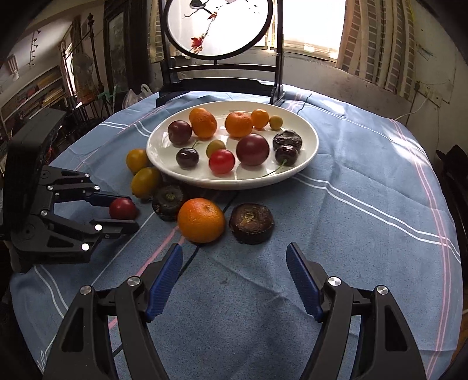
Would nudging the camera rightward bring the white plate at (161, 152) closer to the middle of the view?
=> no
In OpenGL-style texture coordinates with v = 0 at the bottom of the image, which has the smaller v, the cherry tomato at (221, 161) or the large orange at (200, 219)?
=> the large orange
